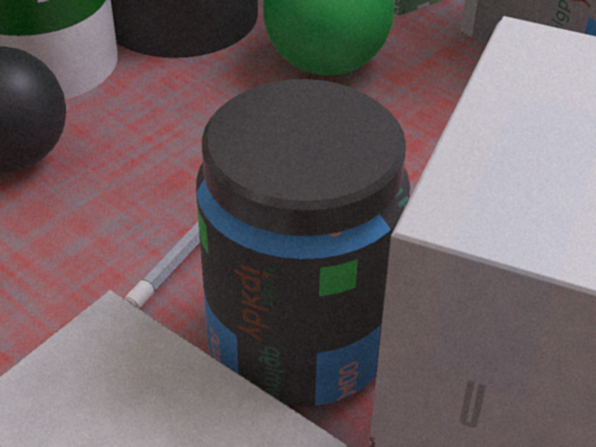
| the jar at (299, 236) depth estimate | 31.4 cm. |
| the point at (277, 310) depth estimate | 33.5 cm. |
| the point at (410, 164) depth estimate | 47.9 cm. |
| the point at (88, 345) depth estimate | 36.5 cm. |
| the point at (242, 215) depth estimate | 31.6 cm. |
| the point at (67, 87) depth estimate | 50.8 cm. |
